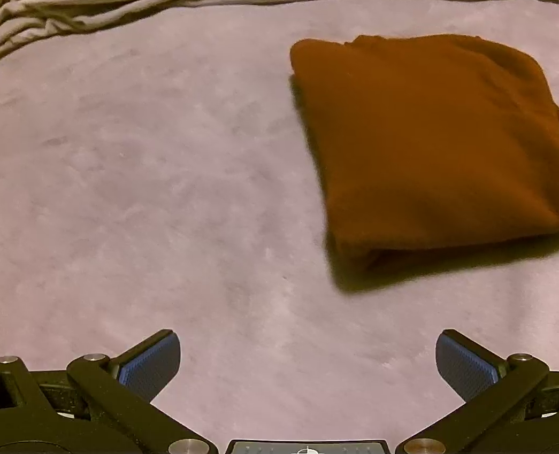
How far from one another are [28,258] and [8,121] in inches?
10.84

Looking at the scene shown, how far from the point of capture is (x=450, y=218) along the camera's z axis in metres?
0.244

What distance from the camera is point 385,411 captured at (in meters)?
0.219

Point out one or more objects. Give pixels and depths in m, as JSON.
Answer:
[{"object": "rust-brown knit garment", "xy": [439, 145], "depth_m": 0.269}]

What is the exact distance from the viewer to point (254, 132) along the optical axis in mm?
370

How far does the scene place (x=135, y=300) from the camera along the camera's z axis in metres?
0.288

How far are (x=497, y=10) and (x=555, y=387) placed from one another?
0.576 m

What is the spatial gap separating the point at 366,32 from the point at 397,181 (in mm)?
282

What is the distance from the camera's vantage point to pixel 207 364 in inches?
9.90

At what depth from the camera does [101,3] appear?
0.557 meters

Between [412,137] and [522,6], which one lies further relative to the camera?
[522,6]

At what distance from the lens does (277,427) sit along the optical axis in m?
0.223

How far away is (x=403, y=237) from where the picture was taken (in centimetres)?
24.7

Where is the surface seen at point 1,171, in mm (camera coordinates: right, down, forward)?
(-347, -71, 409)

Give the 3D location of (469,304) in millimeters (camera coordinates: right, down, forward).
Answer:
(129, 52, 249)

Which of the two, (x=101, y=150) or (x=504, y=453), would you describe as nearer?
(x=504, y=453)

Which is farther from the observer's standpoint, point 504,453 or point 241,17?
point 241,17

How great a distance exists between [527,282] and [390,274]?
104 mm
